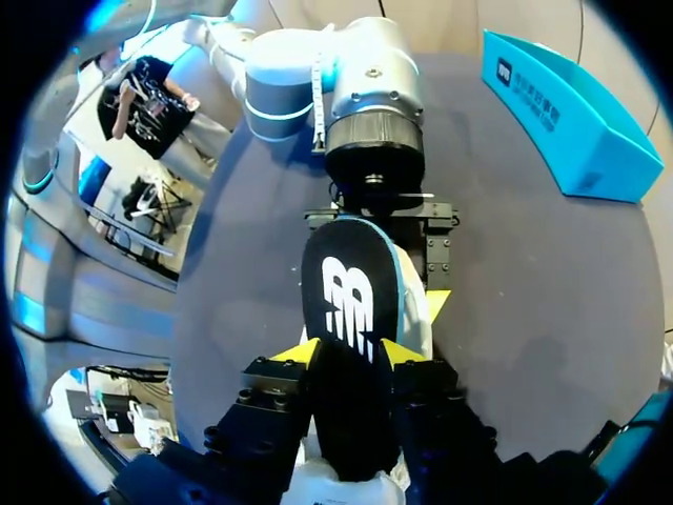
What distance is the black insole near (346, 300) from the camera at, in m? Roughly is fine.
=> 0.11 m
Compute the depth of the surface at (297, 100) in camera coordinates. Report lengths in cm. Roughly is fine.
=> 21 cm
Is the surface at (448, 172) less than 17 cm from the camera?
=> no
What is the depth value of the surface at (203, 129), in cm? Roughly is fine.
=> 96 cm
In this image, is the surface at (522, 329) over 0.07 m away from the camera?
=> yes
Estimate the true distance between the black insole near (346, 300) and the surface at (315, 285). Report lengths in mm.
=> 20 mm
